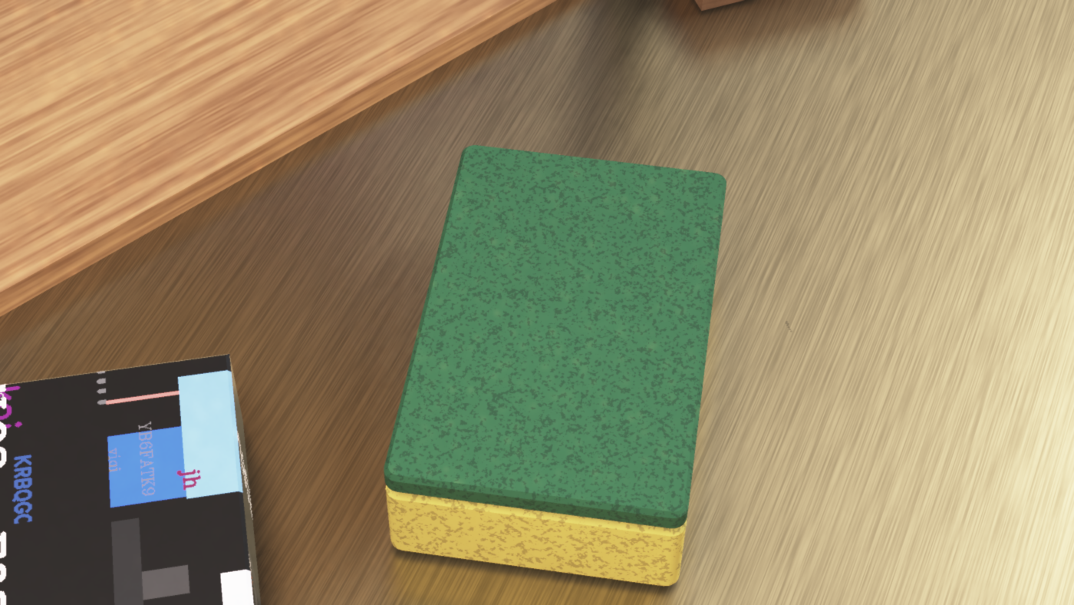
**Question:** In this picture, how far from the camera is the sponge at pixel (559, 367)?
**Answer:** That's 40.4 centimeters.

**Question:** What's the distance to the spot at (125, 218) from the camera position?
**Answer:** Somewhere near 46.1 centimeters.

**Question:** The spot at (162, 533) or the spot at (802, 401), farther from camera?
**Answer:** The spot at (802, 401) sits farther back.

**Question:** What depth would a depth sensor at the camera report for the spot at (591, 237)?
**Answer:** I'd say 42.8 centimeters.

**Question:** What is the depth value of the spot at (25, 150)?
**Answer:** It's roughly 47.6 centimeters from the lens.

